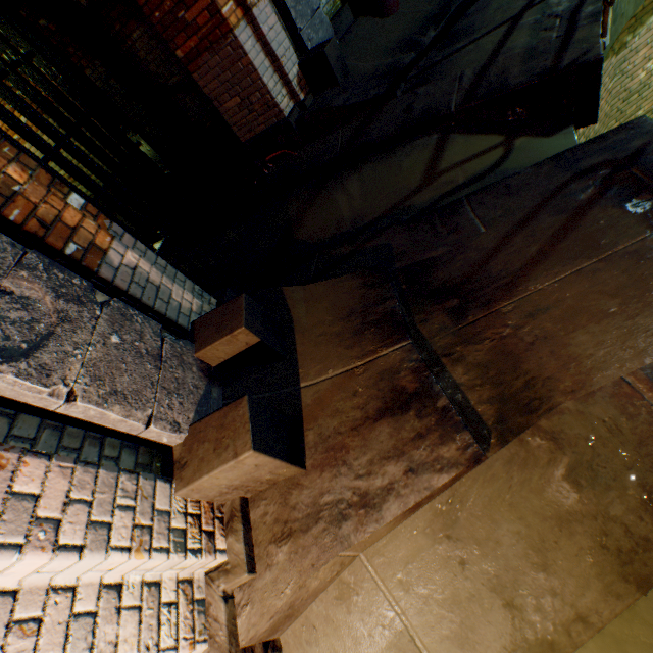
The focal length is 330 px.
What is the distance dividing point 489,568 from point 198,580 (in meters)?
1.41

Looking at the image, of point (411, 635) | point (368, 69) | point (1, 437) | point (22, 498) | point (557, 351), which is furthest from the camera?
point (368, 69)

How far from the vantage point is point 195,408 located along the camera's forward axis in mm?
1939

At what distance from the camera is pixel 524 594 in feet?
4.58

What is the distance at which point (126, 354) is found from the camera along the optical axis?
5.57 feet

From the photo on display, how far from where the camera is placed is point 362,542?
1.62 meters

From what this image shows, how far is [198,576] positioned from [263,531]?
376 mm

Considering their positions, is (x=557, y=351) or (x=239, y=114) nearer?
(x=557, y=351)

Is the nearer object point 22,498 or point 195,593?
point 22,498

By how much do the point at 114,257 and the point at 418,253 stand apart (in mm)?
2150

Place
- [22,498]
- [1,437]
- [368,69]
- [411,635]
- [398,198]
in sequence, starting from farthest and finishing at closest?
[368,69]
[398,198]
[411,635]
[1,437]
[22,498]

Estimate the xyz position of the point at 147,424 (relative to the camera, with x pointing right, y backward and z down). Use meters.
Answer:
(-0.90, -1.65, 0.50)

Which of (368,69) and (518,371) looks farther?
(368,69)

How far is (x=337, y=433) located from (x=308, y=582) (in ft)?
2.36

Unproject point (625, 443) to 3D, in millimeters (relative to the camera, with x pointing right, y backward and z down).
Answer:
(1345, -1467, 525)

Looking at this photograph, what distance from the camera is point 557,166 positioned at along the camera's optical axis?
7.98 feet

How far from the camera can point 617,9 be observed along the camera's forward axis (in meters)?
3.48

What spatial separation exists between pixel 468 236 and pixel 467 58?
2780 millimetres

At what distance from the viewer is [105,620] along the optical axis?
1.25 meters

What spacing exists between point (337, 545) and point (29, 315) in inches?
67.6

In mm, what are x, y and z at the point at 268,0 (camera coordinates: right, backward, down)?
(-744, -4215, -4208)

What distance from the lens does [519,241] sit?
2201mm

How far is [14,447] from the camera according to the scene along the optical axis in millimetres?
1174
